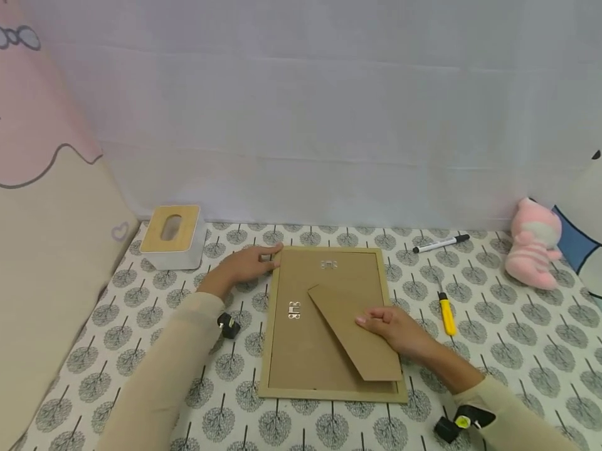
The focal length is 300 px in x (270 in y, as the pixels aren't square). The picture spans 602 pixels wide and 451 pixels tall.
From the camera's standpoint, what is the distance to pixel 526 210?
0.626m

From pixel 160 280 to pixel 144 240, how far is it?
4.03 inches

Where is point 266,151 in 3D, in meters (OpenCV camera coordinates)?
(-0.070, -0.166, 0.607)

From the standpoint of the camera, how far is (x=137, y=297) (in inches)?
23.97

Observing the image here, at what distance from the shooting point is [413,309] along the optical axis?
0.590 m

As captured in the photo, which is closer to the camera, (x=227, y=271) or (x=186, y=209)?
(x=227, y=271)

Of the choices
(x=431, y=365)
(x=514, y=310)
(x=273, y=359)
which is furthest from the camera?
(x=514, y=310)

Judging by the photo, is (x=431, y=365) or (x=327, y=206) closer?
(x=431, y=365)

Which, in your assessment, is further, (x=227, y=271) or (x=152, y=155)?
(x=152, y=155)

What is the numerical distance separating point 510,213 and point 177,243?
74.4cm

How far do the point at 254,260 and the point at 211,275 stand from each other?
0.087 metres

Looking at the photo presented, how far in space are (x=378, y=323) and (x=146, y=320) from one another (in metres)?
0.434

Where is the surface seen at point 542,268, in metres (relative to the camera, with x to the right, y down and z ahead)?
(0.466, 0.091, 0.581)

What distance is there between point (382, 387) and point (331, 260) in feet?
0.887

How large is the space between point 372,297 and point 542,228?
0.359 metres

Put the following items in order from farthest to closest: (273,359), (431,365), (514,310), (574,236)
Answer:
(574,236) > (514,310) > (273,359) > (431,365)

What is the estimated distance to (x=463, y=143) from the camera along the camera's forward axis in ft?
1.883

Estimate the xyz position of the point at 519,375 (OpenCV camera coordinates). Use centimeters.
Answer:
(36.4, 27.7, 50.3)

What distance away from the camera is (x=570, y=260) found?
25.37 inches

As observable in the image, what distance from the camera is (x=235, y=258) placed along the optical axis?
565 millimetres

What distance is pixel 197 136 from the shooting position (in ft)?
1.918

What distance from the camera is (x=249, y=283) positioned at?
628mm

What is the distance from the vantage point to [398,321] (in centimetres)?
47.8
